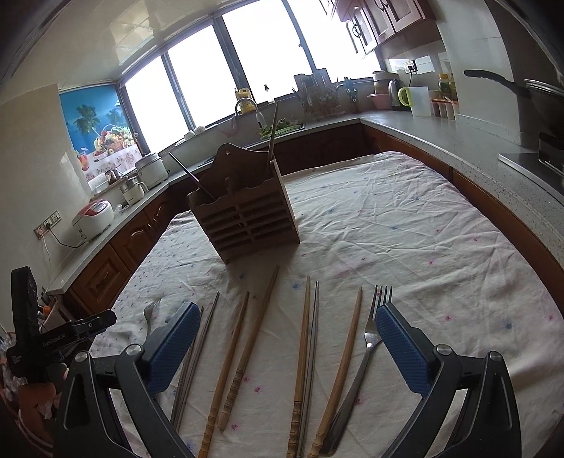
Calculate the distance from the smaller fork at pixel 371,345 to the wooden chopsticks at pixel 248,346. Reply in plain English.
The 3D distance between the smaller fork at pixel 371,345 and the wooden chopsticks at pixel 248,346 comes to 13.1 centimetres.
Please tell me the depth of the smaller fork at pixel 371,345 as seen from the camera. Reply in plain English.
The smaller fork at pixel 371,345 sits 18.1 centimetres from the camera.
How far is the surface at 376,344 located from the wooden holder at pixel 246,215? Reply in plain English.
A string stretched from the surface at 376,344 to the wooden holder at pixel 246,215 would measure 25.3 centimetres.
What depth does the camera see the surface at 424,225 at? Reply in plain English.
Looking through the camera, the surface at 424,225 is about 28.3 centimetres away.
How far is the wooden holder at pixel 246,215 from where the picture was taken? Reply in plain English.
The camera sees the wooden holder at pixel 246,215 at a depth of 33.0 centimetres.
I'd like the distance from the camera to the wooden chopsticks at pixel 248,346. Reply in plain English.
From the viewpoint of this photo, the wooden chopsticks at pixel 248,346 is 22.0 centimetres away.
